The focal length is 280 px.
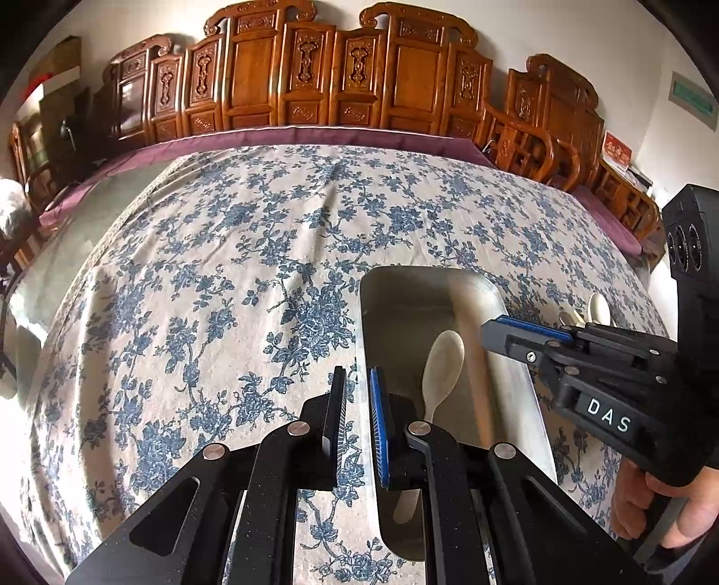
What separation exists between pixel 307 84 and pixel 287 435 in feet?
4.180

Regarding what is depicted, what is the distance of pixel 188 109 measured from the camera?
0.858 m

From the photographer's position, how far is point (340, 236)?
1.075 ft

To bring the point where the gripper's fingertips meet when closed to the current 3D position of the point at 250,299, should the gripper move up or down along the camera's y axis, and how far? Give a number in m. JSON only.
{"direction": "up", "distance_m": 0.041}

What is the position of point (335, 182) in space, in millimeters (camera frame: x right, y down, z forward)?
(-39, -200, 414)

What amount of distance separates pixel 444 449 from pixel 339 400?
0.040m

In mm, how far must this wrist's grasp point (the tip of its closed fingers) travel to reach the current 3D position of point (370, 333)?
112

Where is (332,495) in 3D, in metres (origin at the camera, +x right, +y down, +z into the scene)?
(-0.019, 0.131, 0.160)

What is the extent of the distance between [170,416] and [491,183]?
651 millimetres

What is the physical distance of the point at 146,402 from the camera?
7.00 inches

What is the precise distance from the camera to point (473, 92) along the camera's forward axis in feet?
2.906

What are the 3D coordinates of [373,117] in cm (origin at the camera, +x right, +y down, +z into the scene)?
(6.0, -80.9, 98.4)

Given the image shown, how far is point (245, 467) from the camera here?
2.56 inches

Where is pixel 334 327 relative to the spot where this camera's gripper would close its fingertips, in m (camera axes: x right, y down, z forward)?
(-0.022, -0.016, 0.116)

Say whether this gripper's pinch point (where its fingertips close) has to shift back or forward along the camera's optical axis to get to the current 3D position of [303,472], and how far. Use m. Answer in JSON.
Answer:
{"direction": "back", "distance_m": 0.065}

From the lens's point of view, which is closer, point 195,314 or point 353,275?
point 195,314

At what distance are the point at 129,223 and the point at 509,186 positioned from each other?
754 millimetres

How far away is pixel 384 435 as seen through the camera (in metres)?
0.077

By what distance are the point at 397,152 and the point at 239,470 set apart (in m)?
0.617

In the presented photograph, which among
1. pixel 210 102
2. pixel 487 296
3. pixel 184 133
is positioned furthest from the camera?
pixel 184 133

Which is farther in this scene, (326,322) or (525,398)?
(326,322)

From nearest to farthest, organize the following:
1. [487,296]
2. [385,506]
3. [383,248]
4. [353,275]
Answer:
[385,506] → [487,296] → [353,275] → [383,248]

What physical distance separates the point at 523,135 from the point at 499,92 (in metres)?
0.475

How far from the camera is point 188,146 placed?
0.836 m

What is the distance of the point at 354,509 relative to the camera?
6.08 inches

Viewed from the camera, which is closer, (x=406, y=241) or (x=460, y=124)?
(x=406, y=241)

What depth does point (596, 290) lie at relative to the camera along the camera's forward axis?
33.1 cm
